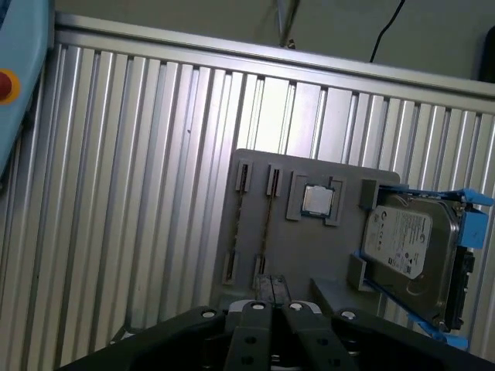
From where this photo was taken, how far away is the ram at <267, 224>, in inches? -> 14.4 in, roughly.
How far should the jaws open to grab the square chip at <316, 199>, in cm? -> It measures about 3.4 cm.
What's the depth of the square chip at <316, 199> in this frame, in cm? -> 36.0 cm.
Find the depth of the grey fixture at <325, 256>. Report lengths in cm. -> Close to 37.5 cm.
